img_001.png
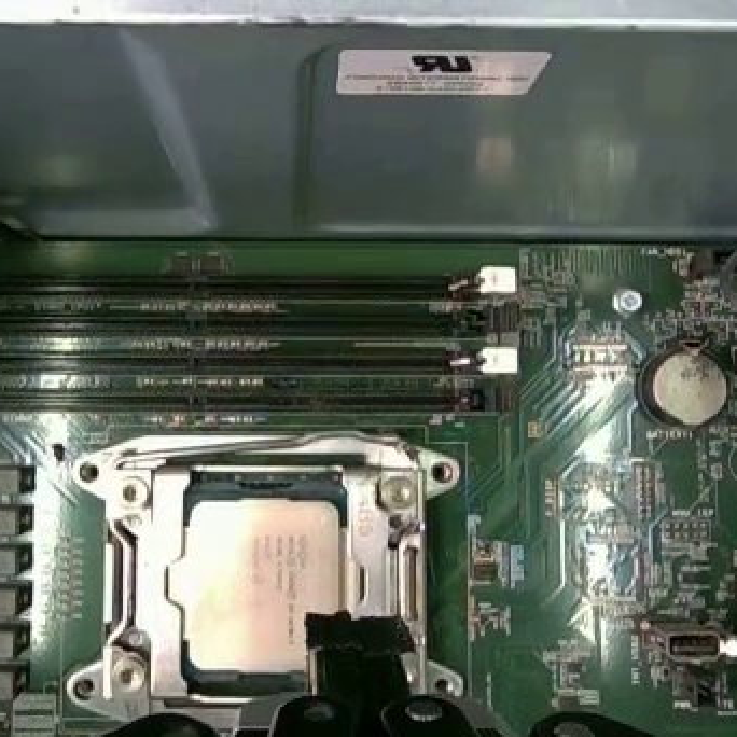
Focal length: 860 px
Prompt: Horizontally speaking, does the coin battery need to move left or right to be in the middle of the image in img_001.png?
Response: Left

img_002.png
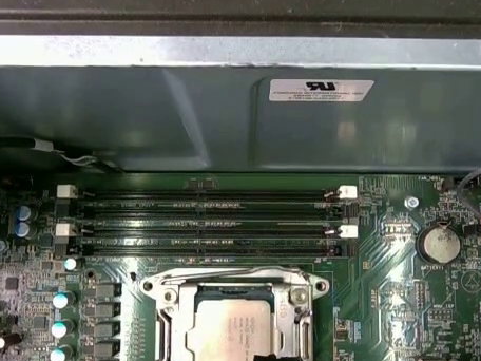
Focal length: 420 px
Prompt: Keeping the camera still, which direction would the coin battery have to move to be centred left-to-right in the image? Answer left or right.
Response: Left

